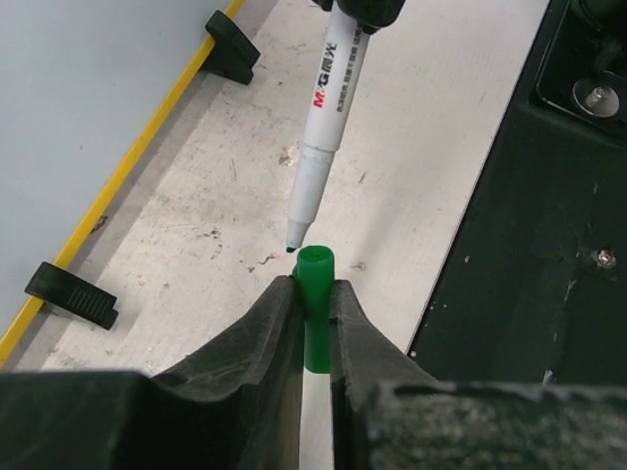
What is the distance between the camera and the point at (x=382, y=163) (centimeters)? 26.5
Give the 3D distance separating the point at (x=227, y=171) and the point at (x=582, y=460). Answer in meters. 0.237
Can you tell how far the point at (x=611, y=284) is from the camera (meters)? 0.248
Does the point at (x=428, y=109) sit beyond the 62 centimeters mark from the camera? no
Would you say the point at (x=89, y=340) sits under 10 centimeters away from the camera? no
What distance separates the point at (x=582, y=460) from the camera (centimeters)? 3.0
